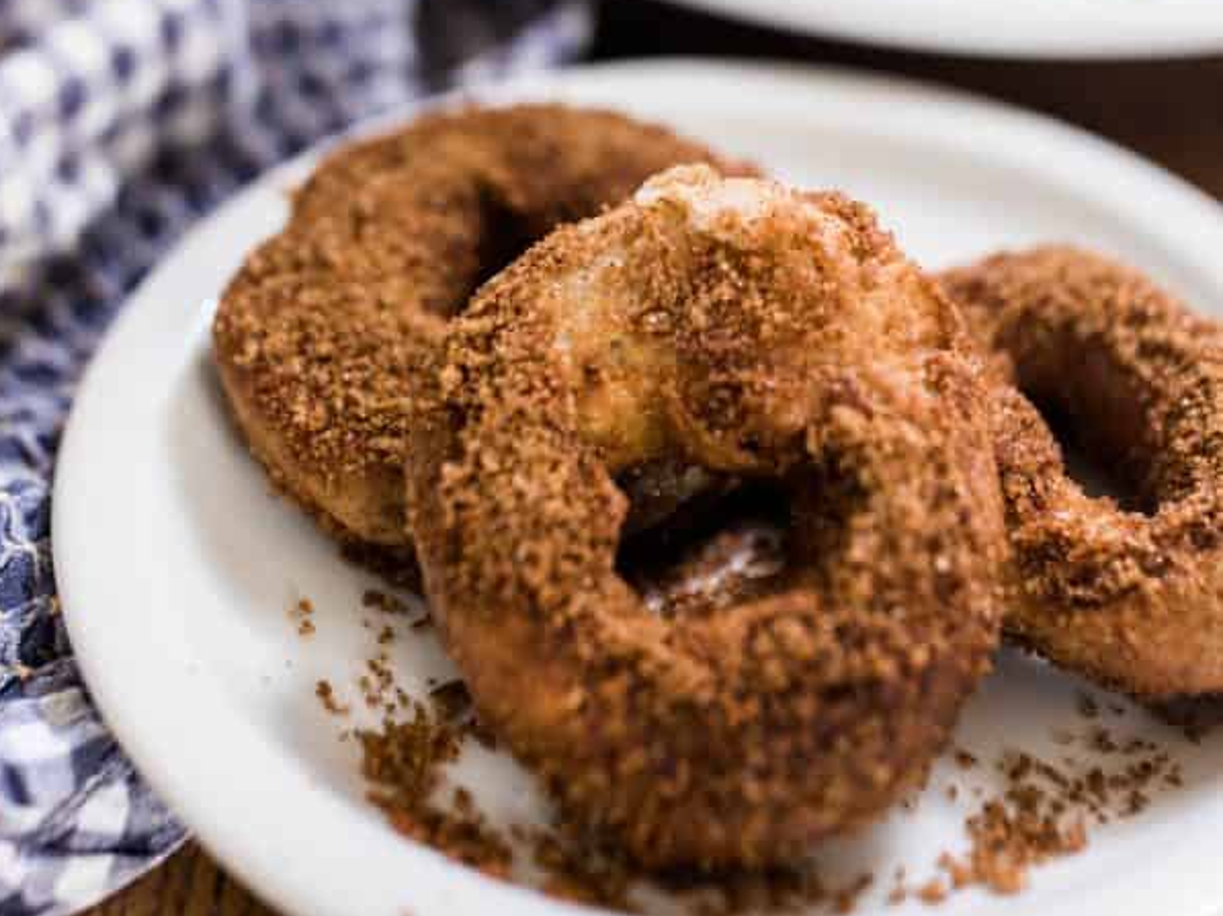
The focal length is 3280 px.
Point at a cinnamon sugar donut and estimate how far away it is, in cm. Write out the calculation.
Pixel: (718, 394)
Opposite edges: (687, 175), (744, 859)
Size in the image = √((744 - 687)² + (859 - 175)²) = 686 px
Real size ≈ 9.2 cm
Depth = focal length · real size / size in the image = 3280 · 9.2 / 686 = 44.0 cm
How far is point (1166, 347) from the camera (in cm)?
49.2
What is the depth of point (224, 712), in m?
0.449
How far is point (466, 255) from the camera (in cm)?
51.5
